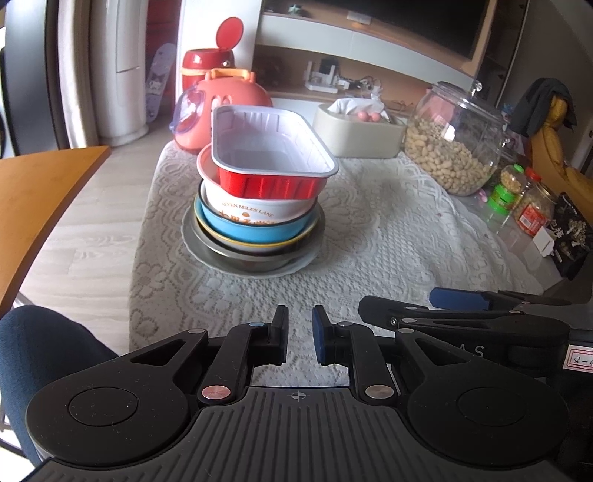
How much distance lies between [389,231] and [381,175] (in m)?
0.200

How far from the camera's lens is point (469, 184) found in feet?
1.928

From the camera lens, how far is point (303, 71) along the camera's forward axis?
172.7 cm

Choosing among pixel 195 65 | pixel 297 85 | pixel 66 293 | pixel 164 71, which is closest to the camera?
pixel 66 293

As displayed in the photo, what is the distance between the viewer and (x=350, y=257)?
1.319 feet

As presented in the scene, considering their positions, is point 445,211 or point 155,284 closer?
point 155,284

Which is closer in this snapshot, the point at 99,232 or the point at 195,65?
the point at 99,232

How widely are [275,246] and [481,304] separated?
0.209 metres

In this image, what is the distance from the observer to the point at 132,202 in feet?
3.271

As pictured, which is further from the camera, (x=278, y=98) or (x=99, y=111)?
(x=278, y=98)

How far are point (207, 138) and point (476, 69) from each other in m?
2.301

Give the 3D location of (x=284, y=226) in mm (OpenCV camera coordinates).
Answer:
(-13, -19, 287)

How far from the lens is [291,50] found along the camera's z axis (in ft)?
5.177

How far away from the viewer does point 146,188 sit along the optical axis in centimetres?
107.9

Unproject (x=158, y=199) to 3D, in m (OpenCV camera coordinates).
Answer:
(-0.231, -0.076, 0.418)

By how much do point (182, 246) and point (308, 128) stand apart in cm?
22.6

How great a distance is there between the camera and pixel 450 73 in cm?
159.8

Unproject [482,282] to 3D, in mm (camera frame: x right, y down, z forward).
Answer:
(325, 66, 405)

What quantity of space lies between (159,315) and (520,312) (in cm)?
33.0

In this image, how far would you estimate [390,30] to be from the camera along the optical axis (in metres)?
1.430

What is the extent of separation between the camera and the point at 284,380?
258 millimetres

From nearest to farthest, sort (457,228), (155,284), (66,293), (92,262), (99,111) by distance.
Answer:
(155,284)
(457,228)
(66,293)
(92,262)
(99,111)

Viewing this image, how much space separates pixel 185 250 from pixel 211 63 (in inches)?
42.42
